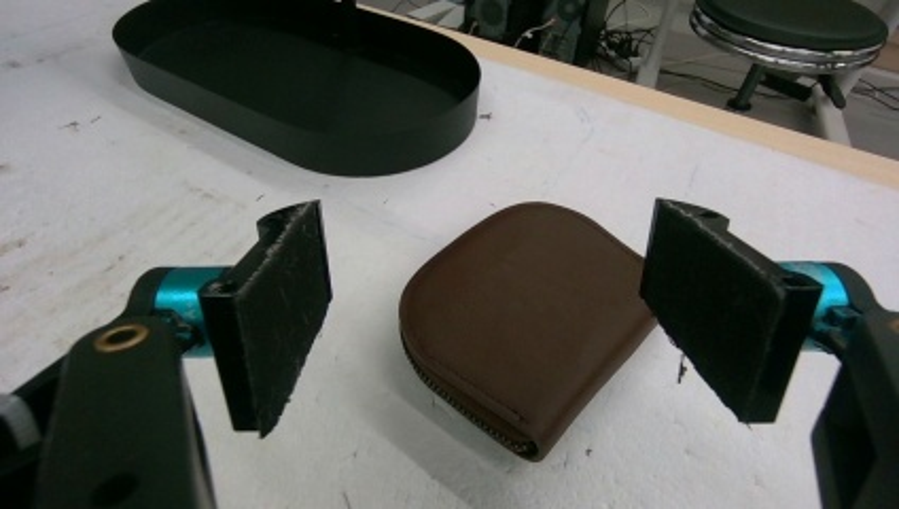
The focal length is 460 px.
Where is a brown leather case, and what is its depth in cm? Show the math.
Pixel: (526, 317)
Edges: (445, 248), (605, 381)
Size in pixels = √((605 − 445)² + (381 − 248)²) = 208 px
True size ≈ 8.3 cm
Distance from the camera = focal length × true size ÷ size in pixels = 460 × 8.3 ÷ 208 = 18.4 cm
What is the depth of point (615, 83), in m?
0.372
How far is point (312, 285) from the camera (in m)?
0.103
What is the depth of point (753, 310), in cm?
7.7
